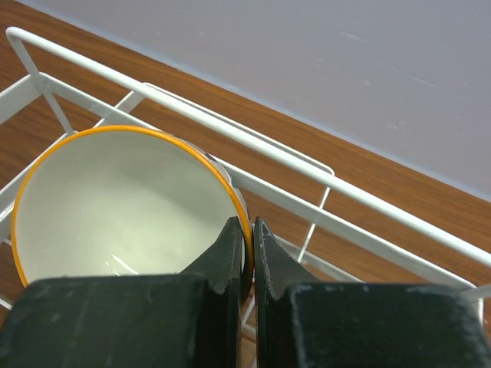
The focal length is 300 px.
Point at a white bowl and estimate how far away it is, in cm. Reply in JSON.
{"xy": [120, 199], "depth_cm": 15.1}
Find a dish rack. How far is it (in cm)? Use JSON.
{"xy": [36, 84], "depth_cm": 17.1}
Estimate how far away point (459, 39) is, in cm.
21.3
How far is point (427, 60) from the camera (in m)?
0.232
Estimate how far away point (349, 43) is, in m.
0.248
